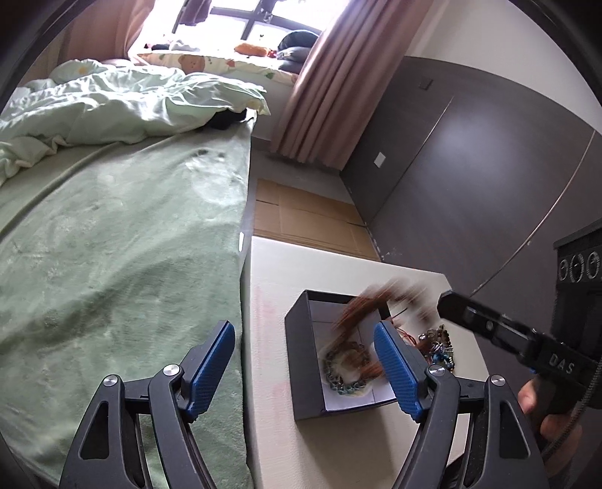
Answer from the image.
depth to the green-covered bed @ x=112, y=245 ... 8.3 inches
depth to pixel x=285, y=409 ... 7.1 inches
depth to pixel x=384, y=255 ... 46.2 inches
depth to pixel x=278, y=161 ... 60.8 inches
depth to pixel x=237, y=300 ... 9.9 inches
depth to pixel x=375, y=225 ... 50.3 inches
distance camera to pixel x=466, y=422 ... 8.7 inches
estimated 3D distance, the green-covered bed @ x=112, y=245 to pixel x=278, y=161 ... 59.2 inches
